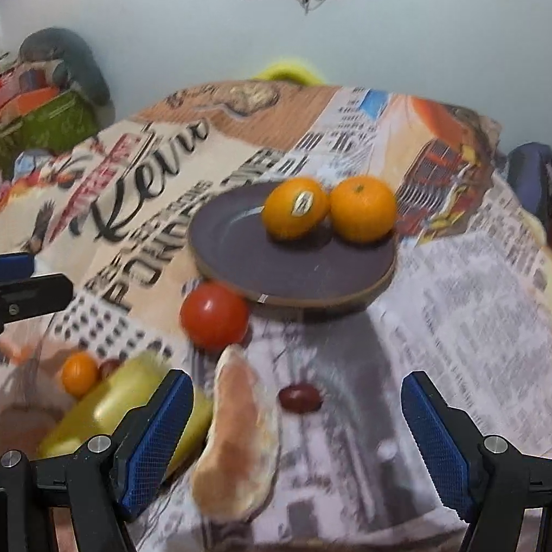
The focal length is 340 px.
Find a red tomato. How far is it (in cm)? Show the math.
Pixel: (213, 316)
Opposite edges: (183, 301), (244, 336)
Span in pixels = √((244 − 183)² + (336 − 301)²) = 70 px
Actual span ≈ 4.8 cm
Distance from the camera = focal length × actual span ÷ span in pixels = 340 × 4.8 ÷ 70 = 23.3 cm
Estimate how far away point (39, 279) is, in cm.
12.3
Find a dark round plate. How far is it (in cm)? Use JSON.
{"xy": [251, 254], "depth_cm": 30.0}
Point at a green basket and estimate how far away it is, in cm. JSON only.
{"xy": [40, 123], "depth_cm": 98.9}
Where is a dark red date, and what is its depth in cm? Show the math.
Pixel: (300, 398)
Opposite edges: (279, 402), (321, 395)
Span in pixels = √((321 − 279)² + (402 − 395)²) = 43 px
Actual span ≈ 2.7 cm
Distance from the camera = focal length × actual span ÷ span in pixels = 340 × 2.7 ÷ 43 = 21.3 cm
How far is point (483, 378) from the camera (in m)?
0.216
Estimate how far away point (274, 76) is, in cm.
114.2
